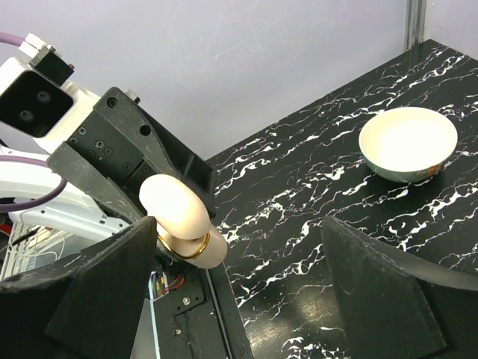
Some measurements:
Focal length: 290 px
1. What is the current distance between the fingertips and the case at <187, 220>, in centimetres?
2.6 centimetres
